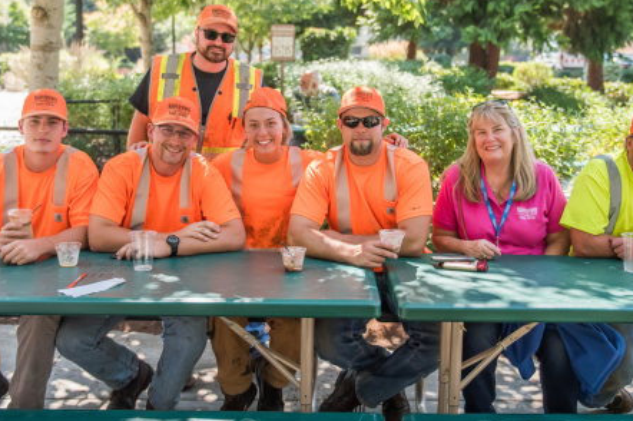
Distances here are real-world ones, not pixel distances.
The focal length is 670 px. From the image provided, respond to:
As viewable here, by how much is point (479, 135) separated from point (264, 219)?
4.58 ft

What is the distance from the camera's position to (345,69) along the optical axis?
1456 centimetres

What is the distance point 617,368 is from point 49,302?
2778 millimetres

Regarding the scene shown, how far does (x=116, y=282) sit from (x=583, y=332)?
2296 millimetres

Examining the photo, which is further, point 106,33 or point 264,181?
point 106,33

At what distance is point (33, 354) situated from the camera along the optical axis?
3504 millimetres

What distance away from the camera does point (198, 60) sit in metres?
4.96

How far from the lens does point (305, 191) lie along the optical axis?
12.7 ft

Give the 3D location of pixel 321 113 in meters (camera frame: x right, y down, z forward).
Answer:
(0.05, -1.01, 6.99)

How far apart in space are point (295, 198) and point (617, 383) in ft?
6.49

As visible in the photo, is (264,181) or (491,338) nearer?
(491,338)

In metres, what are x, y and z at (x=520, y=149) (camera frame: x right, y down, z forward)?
(1.16, -0.35, 3.79)

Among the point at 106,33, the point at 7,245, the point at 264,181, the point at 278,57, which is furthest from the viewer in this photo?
the point at 106,33

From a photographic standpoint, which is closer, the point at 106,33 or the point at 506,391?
the point at 506,391

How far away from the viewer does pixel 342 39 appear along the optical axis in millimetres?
24578

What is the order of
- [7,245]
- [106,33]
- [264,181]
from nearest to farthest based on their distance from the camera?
[7,245] → [264,181] → [106,33]

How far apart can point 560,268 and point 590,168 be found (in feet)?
2.19

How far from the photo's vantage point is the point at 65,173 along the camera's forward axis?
387 cm

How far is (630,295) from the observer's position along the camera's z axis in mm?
3020

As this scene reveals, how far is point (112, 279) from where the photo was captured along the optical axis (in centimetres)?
317

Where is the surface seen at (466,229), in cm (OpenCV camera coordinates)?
(87, 11, 388)

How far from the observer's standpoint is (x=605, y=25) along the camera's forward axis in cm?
1779

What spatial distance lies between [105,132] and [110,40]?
4852 centimetres
